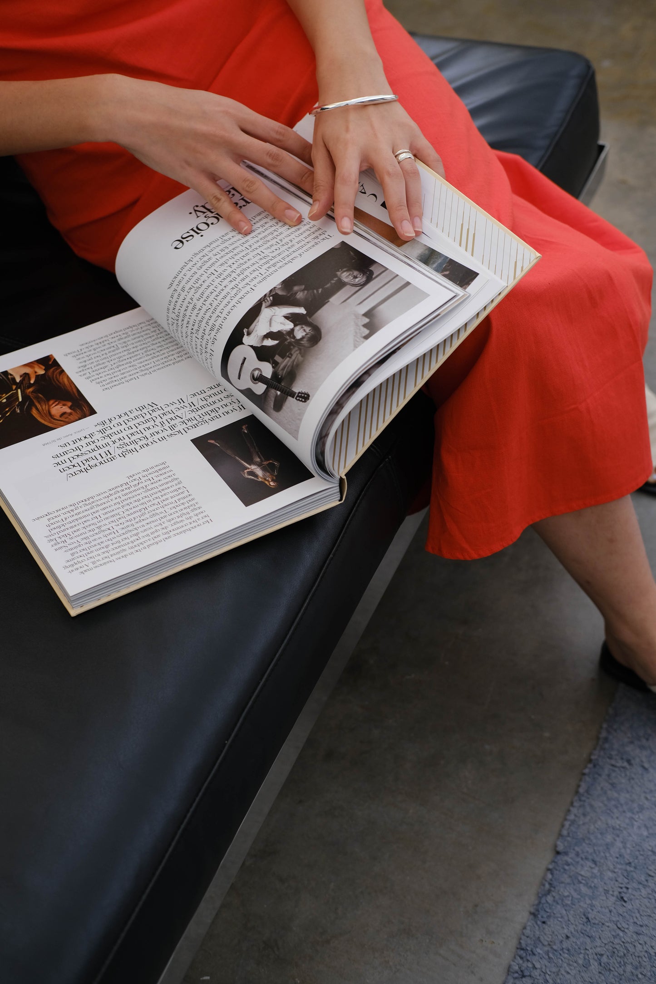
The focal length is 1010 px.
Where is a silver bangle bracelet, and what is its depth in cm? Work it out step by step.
Pixel: (354, 103)
Opposite edges: (310, 110), (397, 96)
Apparent size = sqrt((397 - 310)^2 + (110 - 96)^2) = 88 px
Real size: about 6.3 cm
Distance from the camera = focal length * real size / apparent size = 1010 * 6.3 / 88 = 72.3 cm
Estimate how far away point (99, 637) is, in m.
0.637
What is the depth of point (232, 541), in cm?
66.4
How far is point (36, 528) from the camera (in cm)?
66.1
